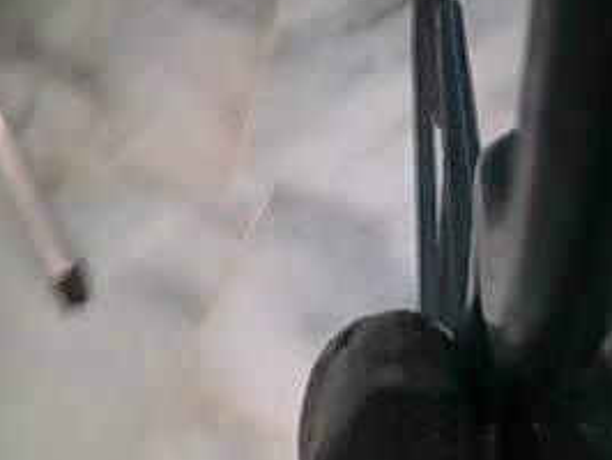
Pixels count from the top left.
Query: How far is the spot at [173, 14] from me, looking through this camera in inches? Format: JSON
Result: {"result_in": 36.1}
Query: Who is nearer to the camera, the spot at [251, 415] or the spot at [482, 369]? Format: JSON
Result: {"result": "spot at [482, 369]"}
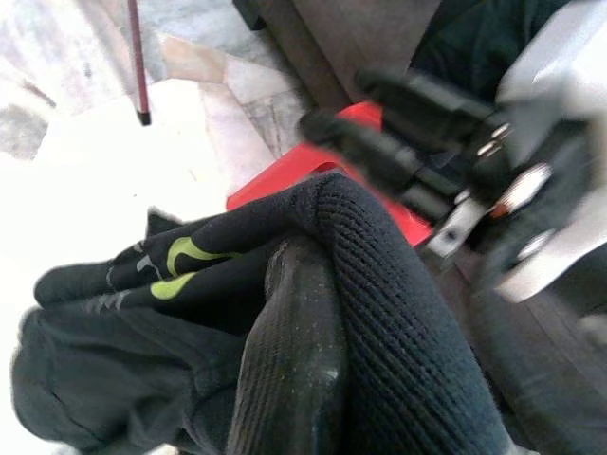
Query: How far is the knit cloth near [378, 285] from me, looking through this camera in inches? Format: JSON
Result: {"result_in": 2.0}
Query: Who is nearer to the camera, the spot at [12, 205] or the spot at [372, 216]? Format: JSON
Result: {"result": "spot at [372, 216]"}
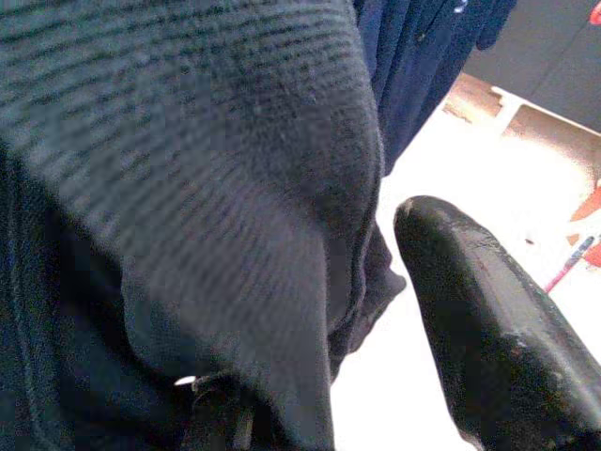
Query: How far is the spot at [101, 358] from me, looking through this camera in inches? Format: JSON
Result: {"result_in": 3.5}
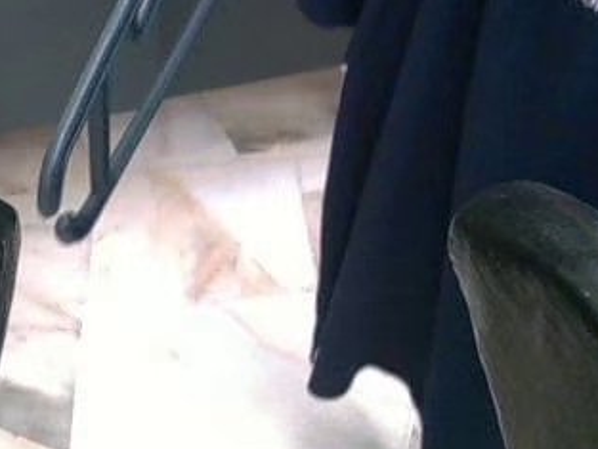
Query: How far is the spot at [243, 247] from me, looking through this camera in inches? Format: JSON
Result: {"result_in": 44.3}
